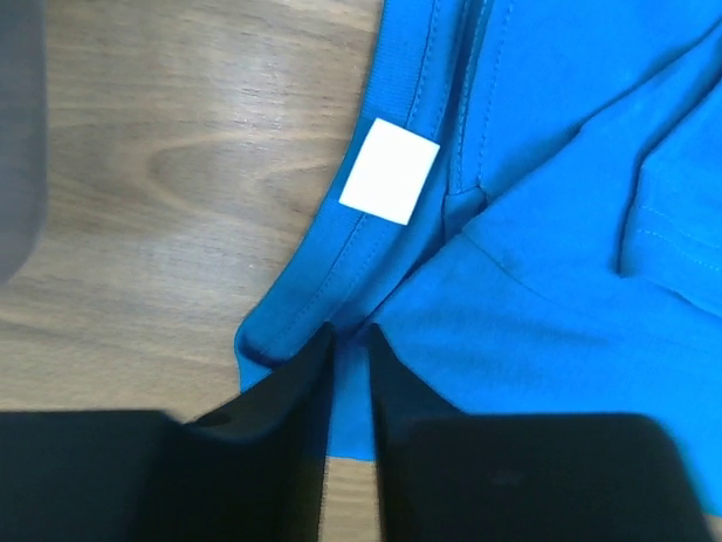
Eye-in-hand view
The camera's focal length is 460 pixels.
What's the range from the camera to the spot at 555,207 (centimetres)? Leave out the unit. 14.3
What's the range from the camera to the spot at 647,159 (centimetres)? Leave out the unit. 13.8
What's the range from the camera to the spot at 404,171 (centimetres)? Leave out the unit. 13.4
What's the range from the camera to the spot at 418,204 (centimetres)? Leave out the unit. 14.1
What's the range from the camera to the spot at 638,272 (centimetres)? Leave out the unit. 14.8
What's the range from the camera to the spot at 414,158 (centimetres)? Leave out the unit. 13.3
